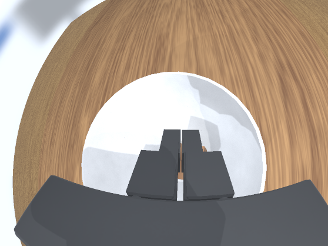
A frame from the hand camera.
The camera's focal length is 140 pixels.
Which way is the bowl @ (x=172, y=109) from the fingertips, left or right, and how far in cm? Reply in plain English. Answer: Measured left/right from the fingertips, the bowl @ (x=172, y=109) sits 1.2 centimeters to the left.
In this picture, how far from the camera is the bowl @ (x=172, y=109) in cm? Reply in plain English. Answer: Looking through the camera, the bowl @ (x=172, y=109) is about 17.9 centimeters away.
